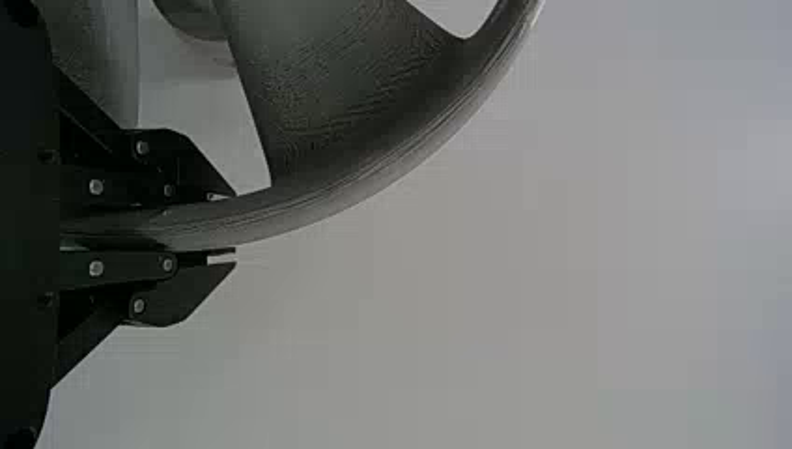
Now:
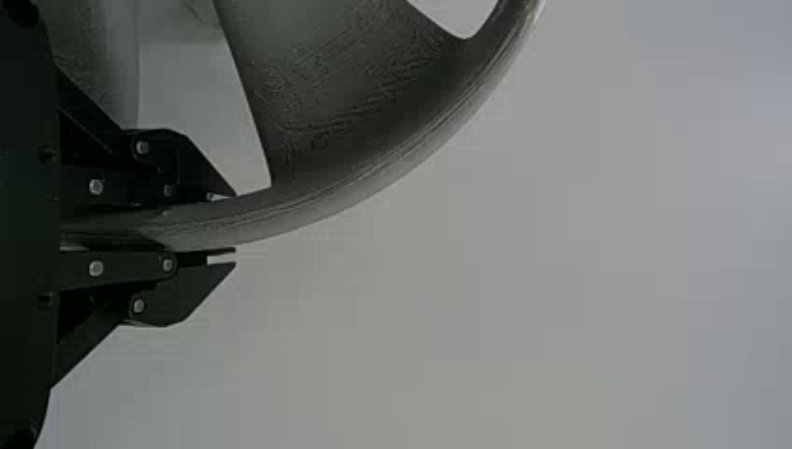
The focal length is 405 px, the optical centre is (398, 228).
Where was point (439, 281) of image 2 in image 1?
[420, 290]
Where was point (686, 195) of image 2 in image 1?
[644, 217]
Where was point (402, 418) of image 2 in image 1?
[385, 411]
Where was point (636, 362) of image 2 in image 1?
[596, 366]
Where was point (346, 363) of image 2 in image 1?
[336, 361]
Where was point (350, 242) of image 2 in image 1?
[341, 254]
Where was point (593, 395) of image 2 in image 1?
[556, 395]
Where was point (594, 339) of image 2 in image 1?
[559, 345]
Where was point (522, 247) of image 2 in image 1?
[494, 262]
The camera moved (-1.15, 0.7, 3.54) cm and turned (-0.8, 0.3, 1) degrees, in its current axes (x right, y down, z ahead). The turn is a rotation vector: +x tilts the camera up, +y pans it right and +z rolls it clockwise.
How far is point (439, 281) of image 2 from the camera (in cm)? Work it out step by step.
Match in image 1: (420, 290)
Lens distortion: small
With the camera's turn undone = (420, 290) rotated by (0.8, -0.3, -1) degrees = (419, 284)
Shift in x = 419 - 439 = -20 px
Pixels from centre = 419 - 398 = 21 px
Depth = (focal length * move right - pixels from centre * move ahead) / shift = (405 * (-1.15) - 21 * 3.54) / (-20) = (-465.75 - 74.34) / (-20) = -540.09 / (-20) = 27.0 cm
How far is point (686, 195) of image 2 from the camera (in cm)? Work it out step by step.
Match in image 1: (644, 217)
Lens distortion: small
With the camera's turn undone = (644, 217) rotated by (0.8, -0.3, -1) degrees = (641, 207)
Shift in x = 641 - 686 = -45 px
Pixels from centre = 641 - 398 = 243 px
Depth = (focal length * move right - pixels from centre * move ahead) / shift = (405 * (-1.15) - 243 * 3.54) / (-45) = (-465.75 - 860.22) / (-45) = -1325.97 / (-45) = 29.5 cm
